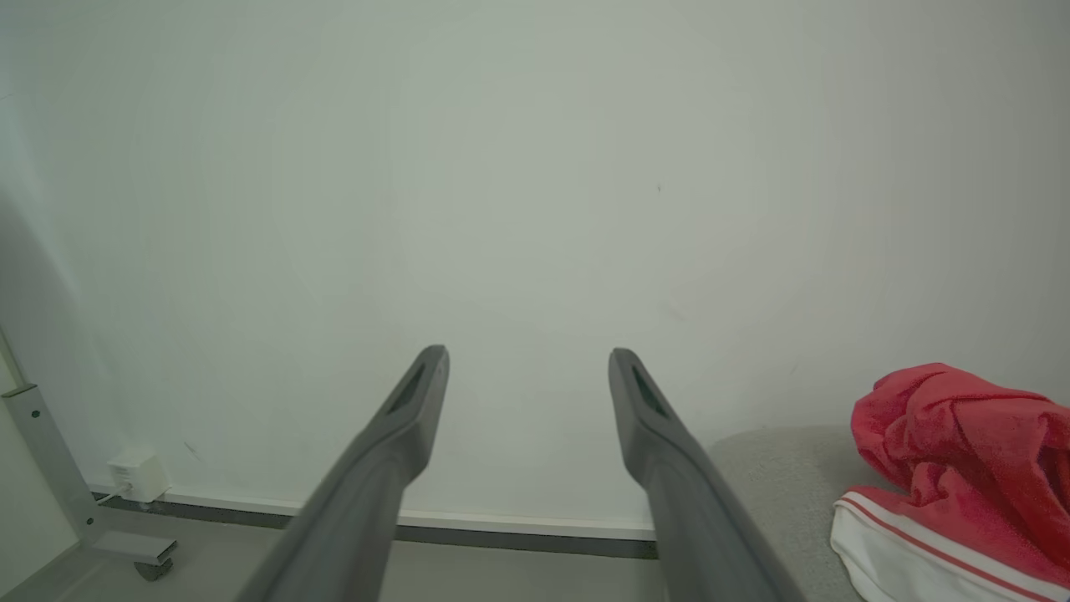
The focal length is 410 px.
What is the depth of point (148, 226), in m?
0.632
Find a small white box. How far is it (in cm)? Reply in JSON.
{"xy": [135, 466], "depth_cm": 77.4}
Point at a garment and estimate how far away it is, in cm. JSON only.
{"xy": [964, 437], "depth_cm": 23.8}
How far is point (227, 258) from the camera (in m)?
0.626
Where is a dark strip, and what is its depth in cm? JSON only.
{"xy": [619, 548], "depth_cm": 68.2}
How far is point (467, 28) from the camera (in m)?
0.468
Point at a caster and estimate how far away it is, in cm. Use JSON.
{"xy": [150, 571], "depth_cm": 69.5}
